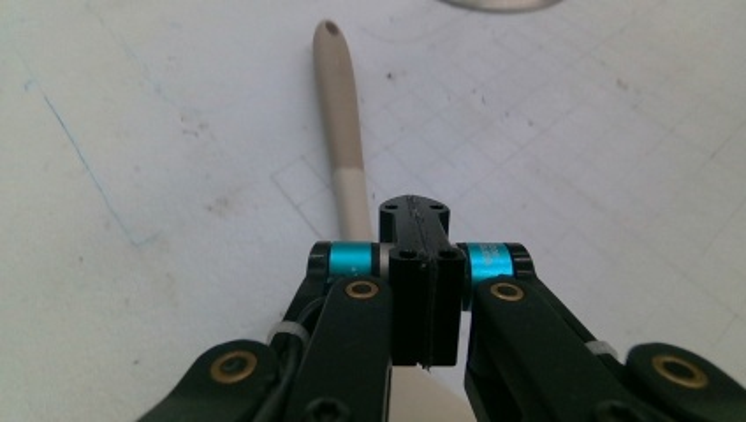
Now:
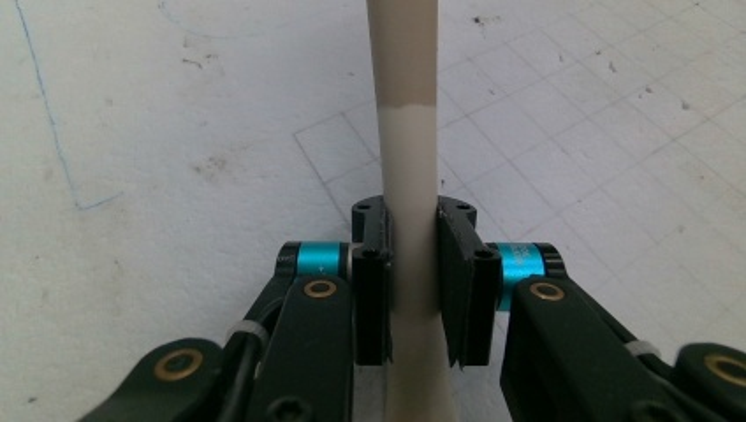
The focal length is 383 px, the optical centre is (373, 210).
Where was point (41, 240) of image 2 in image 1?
[114, 268]
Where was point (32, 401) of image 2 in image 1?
[137, 362]
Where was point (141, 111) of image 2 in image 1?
[161, 173]
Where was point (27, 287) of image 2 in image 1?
[114, 299]
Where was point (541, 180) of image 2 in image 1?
[437, 186]
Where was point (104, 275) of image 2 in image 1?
[162, 284]
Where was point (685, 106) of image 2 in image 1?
[530, 123]
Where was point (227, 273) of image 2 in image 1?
[242, 272]
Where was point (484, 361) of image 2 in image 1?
on the gripper
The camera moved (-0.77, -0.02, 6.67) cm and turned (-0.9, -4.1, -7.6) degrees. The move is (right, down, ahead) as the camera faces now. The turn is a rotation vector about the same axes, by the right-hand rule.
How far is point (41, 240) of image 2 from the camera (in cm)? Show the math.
Same point in image 1: (114, 268)
Lens distortion: small
Corrected for the turn = (114, 268) rotated by (0.9, 4.1, 7.6) degrees = (148, 228)
Disparity in x = 148 - 41 = 107 px
Pixels from centre = 148 - 373 = -225 px
Depth = (focal length * move right - pixels from centre * move ahead) / disparity = (383 * (-0.77) - (-225) * 6.67) / 107 = (-294.91 - (-1500.75)) / 107 = 1205.84 / 107 = 11.3 cm
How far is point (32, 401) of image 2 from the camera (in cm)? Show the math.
Same point in image 1: (137, 362)
Lens distortion: small
Corrected for the turn = (137, 362) rotated by (0.9, 4.1, 7.6) degrees = (158, 320)
Disparity in x = 158 - 32 = 126 px
Pixels from centre = 158 - 373 = -215 px
Depth = (focal length * move right - pixels from centre * move ahead) / disparity = (383 * (-0.77) - (-215) * 6.67) / 126 = (-294.91 - (-1434.05)) / 126 = 1139.14 / 126 = 9.0 cm
